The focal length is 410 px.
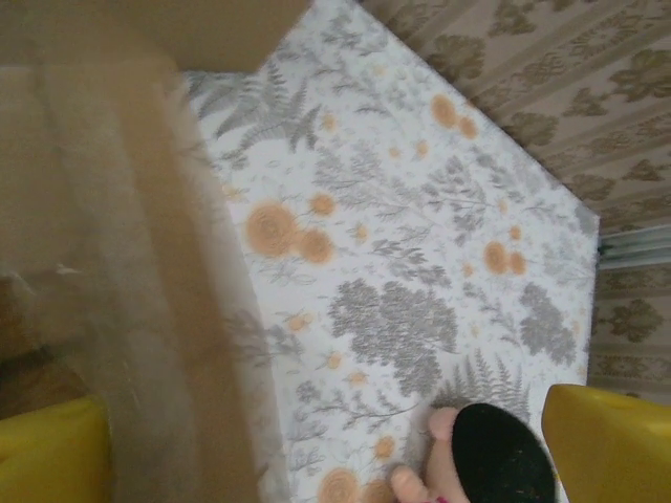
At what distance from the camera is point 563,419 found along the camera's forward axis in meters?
0.09

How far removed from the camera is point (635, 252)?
633mm

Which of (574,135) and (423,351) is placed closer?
(423,351)

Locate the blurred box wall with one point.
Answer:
(126, 262)

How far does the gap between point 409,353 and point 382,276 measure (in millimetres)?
79

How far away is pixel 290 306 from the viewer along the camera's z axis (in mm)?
333

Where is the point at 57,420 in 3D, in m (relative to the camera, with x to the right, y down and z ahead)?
(-0.053, 0.032, 0.076)

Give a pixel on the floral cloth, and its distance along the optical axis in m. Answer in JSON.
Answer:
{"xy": [398, 241], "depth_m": 0.406}

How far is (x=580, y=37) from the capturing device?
403 millimetres

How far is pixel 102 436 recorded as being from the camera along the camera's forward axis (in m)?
0.08

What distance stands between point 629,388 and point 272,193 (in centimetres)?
57.2

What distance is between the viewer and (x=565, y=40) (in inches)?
16.17

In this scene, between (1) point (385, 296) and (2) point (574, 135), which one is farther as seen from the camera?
(2) point (574, 135)

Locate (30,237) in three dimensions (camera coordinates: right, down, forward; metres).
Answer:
(-0.184, -0.008, 0.242)

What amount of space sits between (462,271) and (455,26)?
26.4 cm

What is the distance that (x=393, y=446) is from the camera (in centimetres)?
36.5

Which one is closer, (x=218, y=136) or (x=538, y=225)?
(x=218, y=136)

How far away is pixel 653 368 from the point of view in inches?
21.88

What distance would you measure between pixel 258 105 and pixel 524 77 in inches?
12.28
